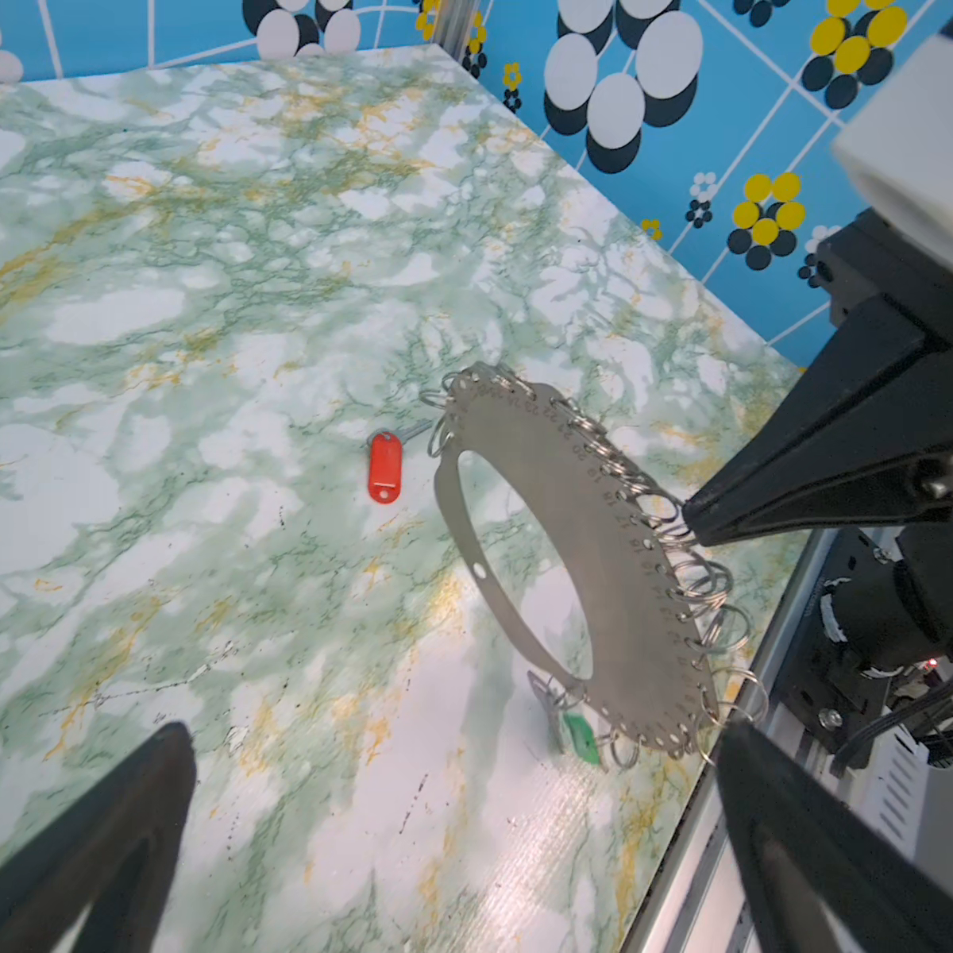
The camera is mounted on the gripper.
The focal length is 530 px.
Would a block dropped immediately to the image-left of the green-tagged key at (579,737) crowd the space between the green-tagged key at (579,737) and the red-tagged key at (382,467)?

Yes.

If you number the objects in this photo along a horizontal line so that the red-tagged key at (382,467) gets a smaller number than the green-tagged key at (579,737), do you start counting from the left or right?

Left.

